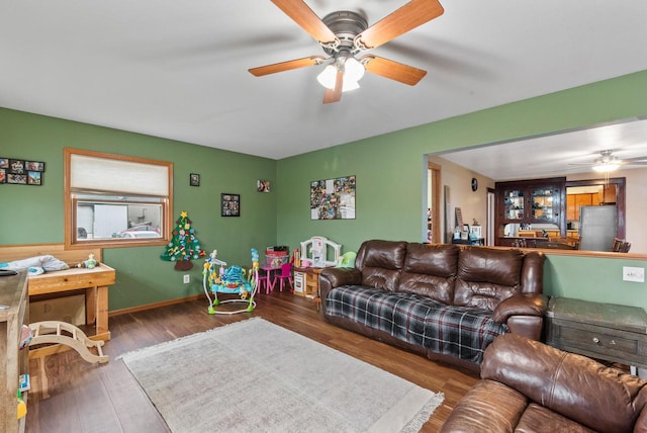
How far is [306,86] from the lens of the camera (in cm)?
262

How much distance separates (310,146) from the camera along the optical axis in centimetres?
482

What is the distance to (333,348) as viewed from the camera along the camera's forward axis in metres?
2.86

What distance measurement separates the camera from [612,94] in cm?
246

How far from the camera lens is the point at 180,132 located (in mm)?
3977

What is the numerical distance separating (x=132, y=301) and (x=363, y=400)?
3.47 m

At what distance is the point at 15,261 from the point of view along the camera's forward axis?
3088mm

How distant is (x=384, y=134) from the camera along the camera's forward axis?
410 cm

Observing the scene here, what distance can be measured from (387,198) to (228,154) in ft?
9.37

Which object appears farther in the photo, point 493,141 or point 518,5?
point 493,141

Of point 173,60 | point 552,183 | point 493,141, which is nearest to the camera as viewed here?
point 173,60

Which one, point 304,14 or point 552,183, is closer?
point 304,14

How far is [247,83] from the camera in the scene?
8.44ft

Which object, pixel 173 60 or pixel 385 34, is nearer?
pixel 385 34

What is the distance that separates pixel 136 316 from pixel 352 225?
10.6 feet

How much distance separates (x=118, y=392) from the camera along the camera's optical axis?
7.04 feet

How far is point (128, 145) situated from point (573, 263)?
534cm

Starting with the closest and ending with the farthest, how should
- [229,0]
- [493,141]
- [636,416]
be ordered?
1. [636,416]
2. [229,0]
3. [493,141]

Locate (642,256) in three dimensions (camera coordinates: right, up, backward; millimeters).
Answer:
(2676, -335, -2422)

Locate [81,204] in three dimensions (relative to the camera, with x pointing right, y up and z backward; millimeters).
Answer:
(-3062, 147, -3650)

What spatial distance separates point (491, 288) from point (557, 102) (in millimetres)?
1869

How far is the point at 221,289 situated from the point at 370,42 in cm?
346

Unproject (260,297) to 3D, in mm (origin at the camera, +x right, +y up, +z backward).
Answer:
(-1012, -1304, -4625)
